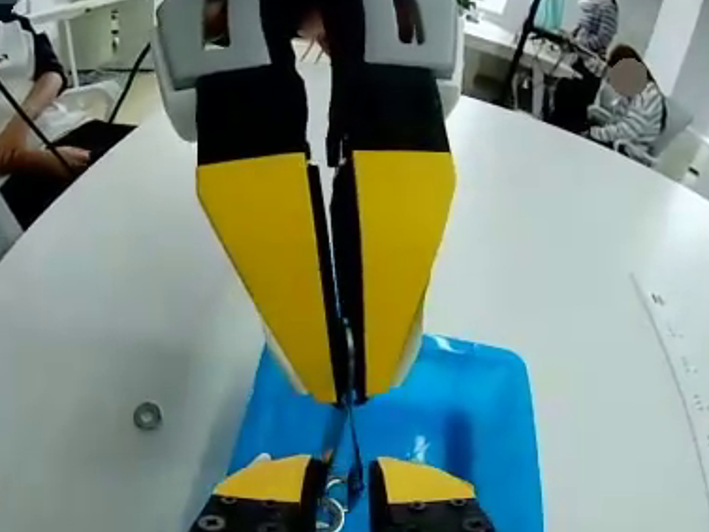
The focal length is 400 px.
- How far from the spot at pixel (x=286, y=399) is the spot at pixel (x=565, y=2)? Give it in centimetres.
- 195.9 centimeters
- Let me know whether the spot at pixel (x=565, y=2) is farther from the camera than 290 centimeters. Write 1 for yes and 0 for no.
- 0
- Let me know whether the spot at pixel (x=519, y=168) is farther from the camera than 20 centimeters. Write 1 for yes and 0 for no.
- 1
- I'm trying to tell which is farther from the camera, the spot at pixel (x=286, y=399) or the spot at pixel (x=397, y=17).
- The spot at pixel (x=286, y=399)
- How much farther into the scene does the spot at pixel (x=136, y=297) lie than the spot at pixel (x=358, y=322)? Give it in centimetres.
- 15.5 centimeters
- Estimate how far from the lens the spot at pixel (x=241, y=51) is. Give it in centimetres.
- 7.4 centimeters
